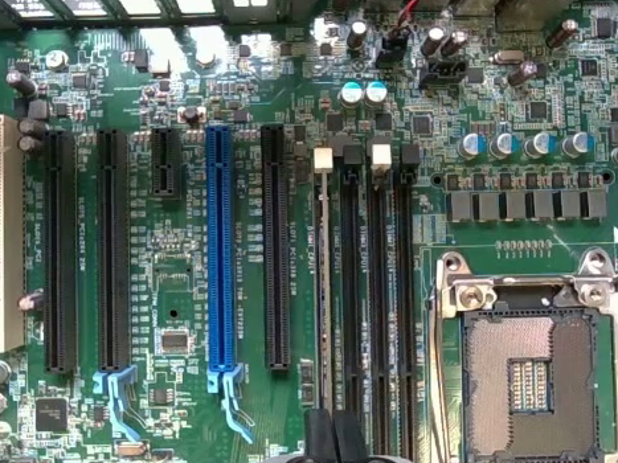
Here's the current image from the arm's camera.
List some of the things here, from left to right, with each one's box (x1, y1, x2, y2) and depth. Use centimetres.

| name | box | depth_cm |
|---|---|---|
| cylindrical capacitor | [5, 70, 37, 97] | 19.4 |
| black expansion slot | [44, 131, 77, 374] | 19.6 |
| black expansion slot | [97, 130, 131, 372] | 19.7 |
| black expansion slot | [261, 126, 290, 370] | 19.9 |
| cylindrical capacitor | [339, 82, 364, 108] | 19.6 |
| cylindrical capacitor | [347, 20, 368, 50] | 19.3 |
| cylindrical capacitor | [364, 81, 388, 107] | 19.5 |
| cylindrical capacitor | [421, 26, 446, 58] | 19.3 |
| cylindrical capacitor | [441, 30, 468, 58] | 19.3 |
| cylindrical capacitor | [488, 132, 516, 159] | 19.6 |
| cylindrical capacitor | [507, 61, 539, 87] | 19.6 |
| cylindrical capacitor | [524, 131, 553, 159] | 19.6 |
| cylindrical capacitor | [545, 19, 578, 49] | 19.3 |
| cylindrical capacitor | [561, 132, 590, 159] | 19.6 |

